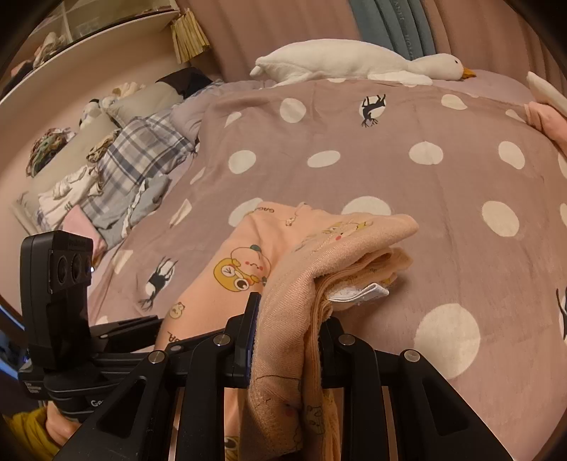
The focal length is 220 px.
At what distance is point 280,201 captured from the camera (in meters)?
0.358

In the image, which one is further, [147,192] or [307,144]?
[147,192]

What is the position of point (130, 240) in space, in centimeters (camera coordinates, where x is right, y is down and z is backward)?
(-39.5, -1.1, -46.7)

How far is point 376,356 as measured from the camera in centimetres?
7.2

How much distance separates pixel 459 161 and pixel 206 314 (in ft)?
1.404

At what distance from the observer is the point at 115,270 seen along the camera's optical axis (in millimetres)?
405

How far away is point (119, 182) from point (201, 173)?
36.8cm

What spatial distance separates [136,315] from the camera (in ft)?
0.915

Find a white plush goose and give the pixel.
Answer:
(354, 60)

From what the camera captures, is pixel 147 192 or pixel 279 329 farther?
pixel 147 192

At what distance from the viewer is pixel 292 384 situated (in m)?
0.073

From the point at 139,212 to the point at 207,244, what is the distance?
0.380 m

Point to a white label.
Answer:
(358, 293)

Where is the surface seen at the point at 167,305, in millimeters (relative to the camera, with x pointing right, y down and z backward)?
(-169, 89, -279)

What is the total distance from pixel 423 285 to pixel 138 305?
398mm

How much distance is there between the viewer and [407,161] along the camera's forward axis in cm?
32.3

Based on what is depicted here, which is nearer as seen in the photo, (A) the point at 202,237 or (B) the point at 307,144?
(A) the point at 202,237

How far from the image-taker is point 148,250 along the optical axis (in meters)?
0.403

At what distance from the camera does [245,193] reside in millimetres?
421
